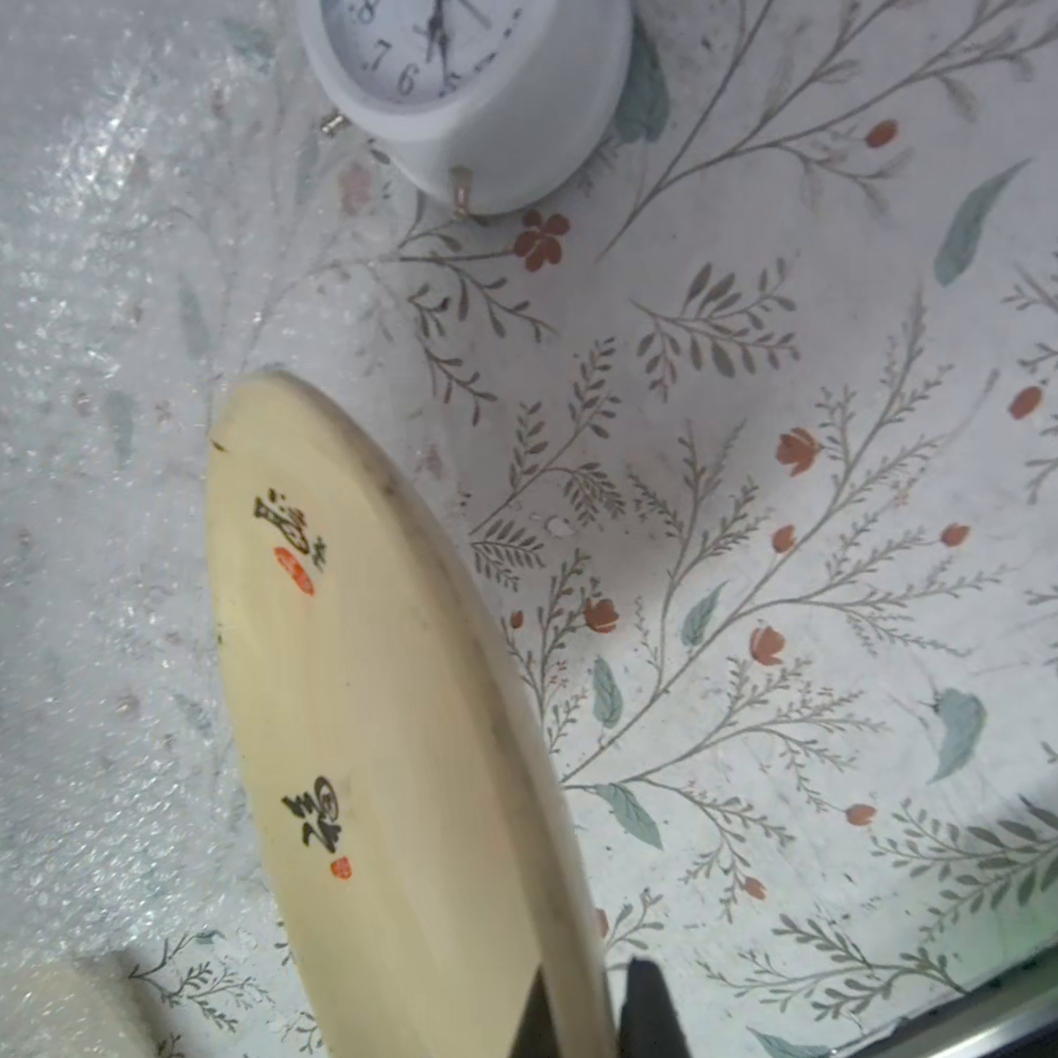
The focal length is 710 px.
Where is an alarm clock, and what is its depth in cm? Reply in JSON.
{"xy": [471, 71], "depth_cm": 19.0}
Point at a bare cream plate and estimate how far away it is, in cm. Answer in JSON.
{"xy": [379, 796], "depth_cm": 17.3}
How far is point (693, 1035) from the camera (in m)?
0.260
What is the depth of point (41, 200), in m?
0.305
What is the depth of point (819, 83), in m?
0.197
